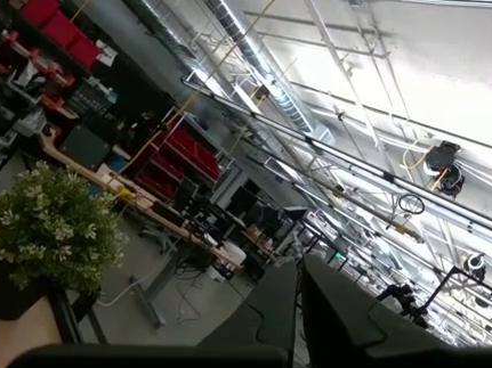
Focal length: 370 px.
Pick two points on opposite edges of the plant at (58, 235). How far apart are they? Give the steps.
Actual span: about 18.3 cm
Edges: (24, 172), (90, 294)
Apparent span = sqrt((90 - 24)^2 + (294 - 172)^2) = 139 px
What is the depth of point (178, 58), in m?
4.767
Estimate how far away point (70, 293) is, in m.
0.633
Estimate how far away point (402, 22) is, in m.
2.846
